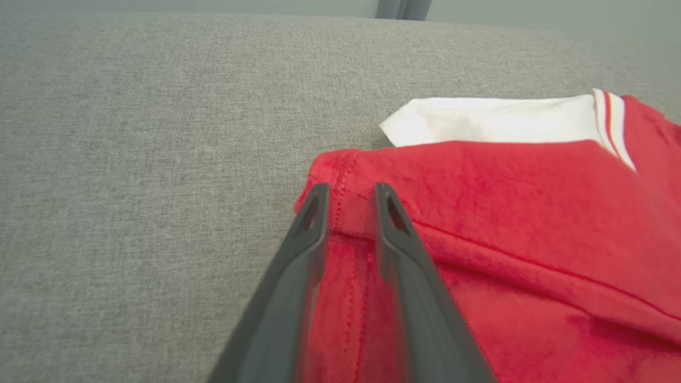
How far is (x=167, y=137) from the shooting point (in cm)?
13.9

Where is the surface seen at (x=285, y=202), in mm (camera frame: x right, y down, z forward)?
(-23, 5, 131)

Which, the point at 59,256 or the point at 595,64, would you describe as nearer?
the point at 59,256

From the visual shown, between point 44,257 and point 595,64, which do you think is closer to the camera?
point 44,257

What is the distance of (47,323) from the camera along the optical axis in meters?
0.10

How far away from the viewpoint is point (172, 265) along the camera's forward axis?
0.12m

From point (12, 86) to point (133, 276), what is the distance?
0.12 meters

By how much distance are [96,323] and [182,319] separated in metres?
0.03

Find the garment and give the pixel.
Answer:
(538, 210)

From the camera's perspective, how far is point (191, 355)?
103 mm

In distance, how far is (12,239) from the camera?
0.366ft

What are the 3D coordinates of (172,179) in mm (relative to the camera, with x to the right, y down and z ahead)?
(-71, -5, 130)

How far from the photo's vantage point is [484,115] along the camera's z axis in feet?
0.45

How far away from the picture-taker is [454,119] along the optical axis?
0.14m

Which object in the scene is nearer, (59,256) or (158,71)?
(59,256)

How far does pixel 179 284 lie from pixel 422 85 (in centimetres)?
15.4

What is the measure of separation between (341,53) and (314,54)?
0.02 metres

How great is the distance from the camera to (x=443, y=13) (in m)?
0.51
